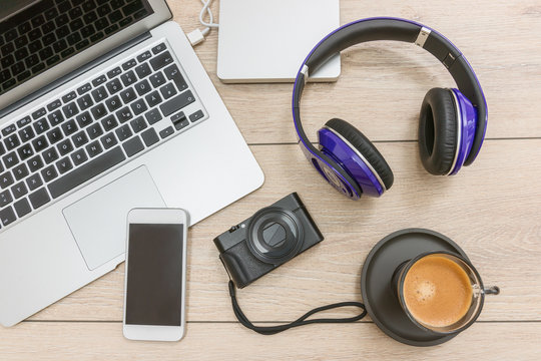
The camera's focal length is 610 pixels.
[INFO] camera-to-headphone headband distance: 0.627 metres
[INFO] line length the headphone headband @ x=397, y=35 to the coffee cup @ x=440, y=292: 0.262 metres
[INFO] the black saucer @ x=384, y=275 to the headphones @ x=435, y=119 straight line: 0.166 metres
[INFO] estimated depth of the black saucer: 0.627 metres
